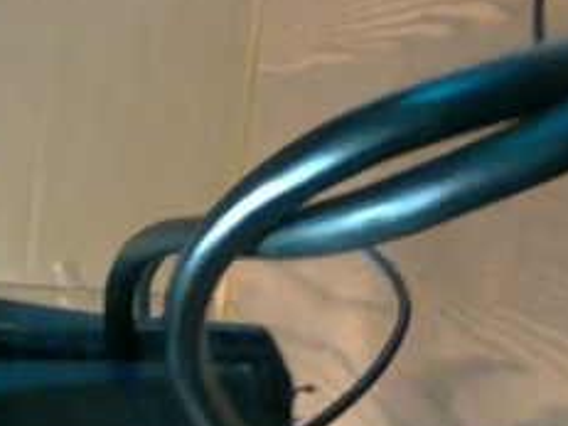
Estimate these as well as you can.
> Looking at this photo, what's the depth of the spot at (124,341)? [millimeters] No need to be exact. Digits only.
130
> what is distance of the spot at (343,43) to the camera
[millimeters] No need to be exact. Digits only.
651
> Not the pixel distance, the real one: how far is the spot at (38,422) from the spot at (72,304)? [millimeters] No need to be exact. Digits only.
756
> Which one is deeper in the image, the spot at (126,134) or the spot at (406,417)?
spot at (126,134)
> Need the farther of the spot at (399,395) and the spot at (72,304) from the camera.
spot at (72,304)
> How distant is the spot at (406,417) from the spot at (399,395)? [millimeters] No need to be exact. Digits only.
18
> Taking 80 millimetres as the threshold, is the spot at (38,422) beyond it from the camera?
Yes
